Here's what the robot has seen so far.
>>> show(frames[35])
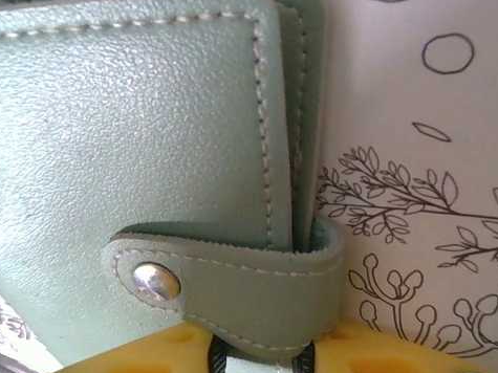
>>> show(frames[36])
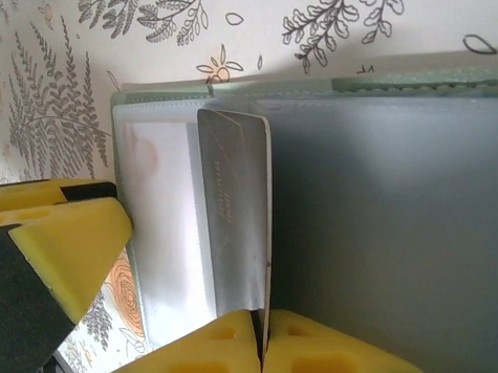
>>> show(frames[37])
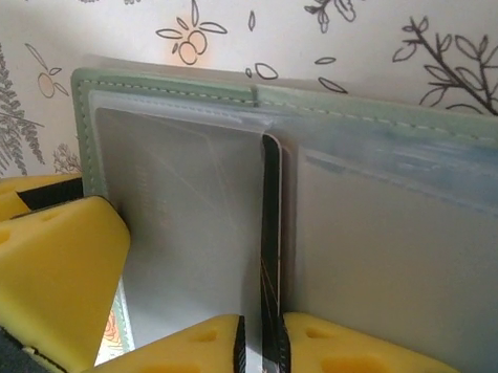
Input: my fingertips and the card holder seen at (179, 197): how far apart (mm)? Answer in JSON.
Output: {"result_mm": 37}
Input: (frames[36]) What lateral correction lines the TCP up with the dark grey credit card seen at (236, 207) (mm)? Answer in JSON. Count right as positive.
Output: {"right_mm": -6}
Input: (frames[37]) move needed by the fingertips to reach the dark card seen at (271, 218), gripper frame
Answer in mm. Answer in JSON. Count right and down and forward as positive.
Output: {"right_mm": 2, "down_mm": -28, "forward_mm": 4}
